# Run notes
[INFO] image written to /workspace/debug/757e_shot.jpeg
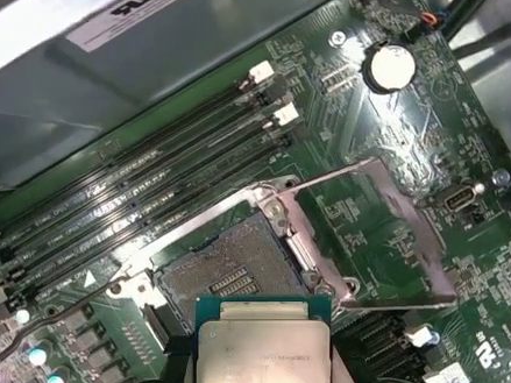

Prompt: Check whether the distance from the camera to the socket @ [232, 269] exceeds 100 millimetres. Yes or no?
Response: Yes

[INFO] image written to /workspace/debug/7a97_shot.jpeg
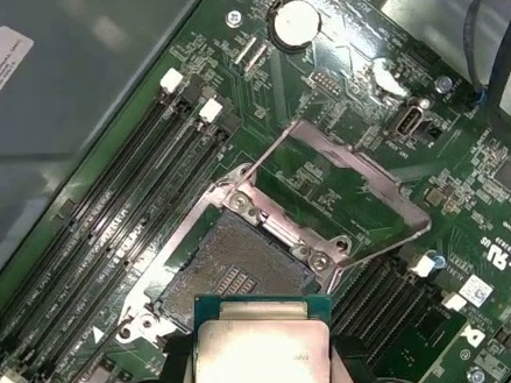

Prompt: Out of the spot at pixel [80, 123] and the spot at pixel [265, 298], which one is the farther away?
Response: spot at pixel [80, 123]

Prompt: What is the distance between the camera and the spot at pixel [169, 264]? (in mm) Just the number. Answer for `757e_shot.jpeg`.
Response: 213

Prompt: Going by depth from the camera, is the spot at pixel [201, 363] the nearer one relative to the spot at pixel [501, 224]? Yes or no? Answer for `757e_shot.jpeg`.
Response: Yes

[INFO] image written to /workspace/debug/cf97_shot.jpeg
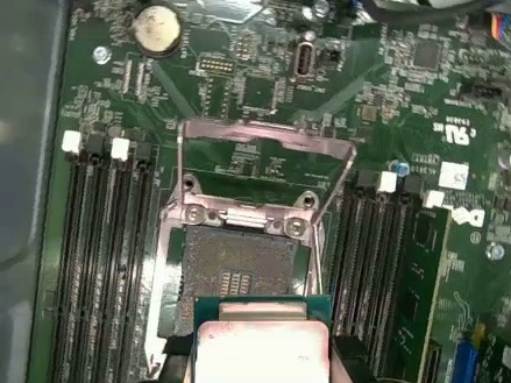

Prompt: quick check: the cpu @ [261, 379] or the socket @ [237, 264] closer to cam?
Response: cpu

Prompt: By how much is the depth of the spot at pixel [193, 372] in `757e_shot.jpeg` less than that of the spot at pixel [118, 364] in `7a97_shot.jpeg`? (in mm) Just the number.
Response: 77

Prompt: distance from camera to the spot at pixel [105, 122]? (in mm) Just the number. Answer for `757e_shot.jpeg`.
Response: 191

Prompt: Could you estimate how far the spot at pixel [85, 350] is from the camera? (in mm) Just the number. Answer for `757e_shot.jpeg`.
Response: 216

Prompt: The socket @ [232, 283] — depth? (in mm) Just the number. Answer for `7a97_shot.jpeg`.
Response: 218

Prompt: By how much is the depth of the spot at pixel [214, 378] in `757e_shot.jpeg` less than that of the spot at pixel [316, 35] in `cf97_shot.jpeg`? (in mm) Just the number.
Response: 57

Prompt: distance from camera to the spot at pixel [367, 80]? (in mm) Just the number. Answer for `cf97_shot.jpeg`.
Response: 217

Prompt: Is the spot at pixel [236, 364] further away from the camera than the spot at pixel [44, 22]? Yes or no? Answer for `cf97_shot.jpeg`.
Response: No

